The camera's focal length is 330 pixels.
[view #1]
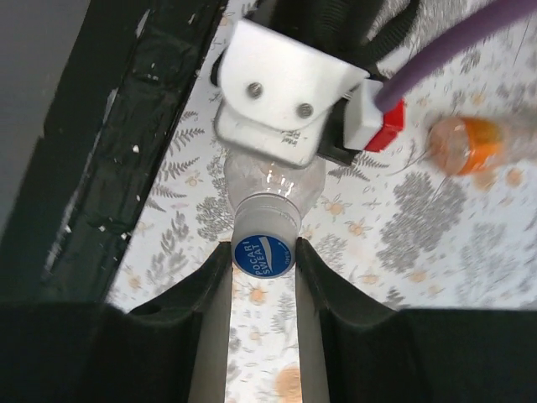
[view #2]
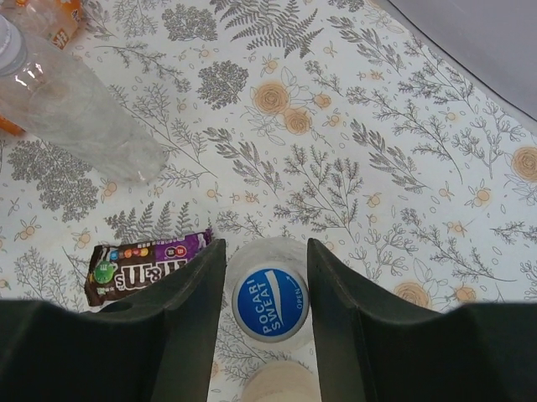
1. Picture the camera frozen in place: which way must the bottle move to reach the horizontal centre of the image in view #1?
Left
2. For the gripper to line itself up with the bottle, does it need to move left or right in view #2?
Left
